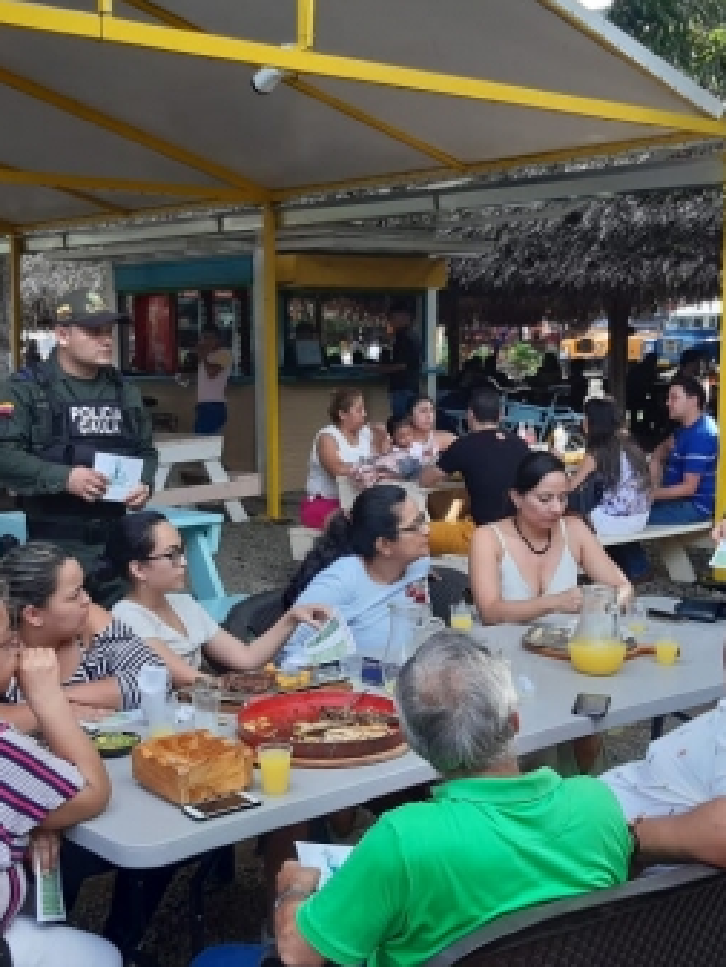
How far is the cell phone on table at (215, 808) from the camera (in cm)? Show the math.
Endpoints: (185, 815), (257, 797)
True size ~ 14.5 cm
Apparent size = sqrt((257 - 185)**2 + (815 - 797)**2) = 74 px
Focal length ~ 1250 px
Depth = focal length * true size / apparent size = 1250 * 14.5 / 74 = 244.9 cm
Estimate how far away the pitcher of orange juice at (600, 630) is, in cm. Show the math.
Endpoints: (597, 584), (597, 676)
True size ~ 24.6 cm
Apparent size = 676 - 584 = 92 px
Depth = focal length * true size / apparent size = 1250 * 24.6 / 92 = 334.2 cm
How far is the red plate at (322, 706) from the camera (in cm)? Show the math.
Endpoints: (238, 718), (395, 707)
True size ~ 37.8 cm
Apparent size = sqrt((395 - 238)**2 + (718 - 707)**2) = 157 px
Depth = focal length * true size / apparent size = 1250 * 37.8 / 157 = 301.0 cm
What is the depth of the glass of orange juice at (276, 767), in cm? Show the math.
Endpoints: (274, 745), (274, 796)
True size ~ 10.2 cm
Apparent size = 796 - 745 = 51 px
Depth = focal length * true size / apparent size = 1250 * 10.2 / 51 = 250.0 cm
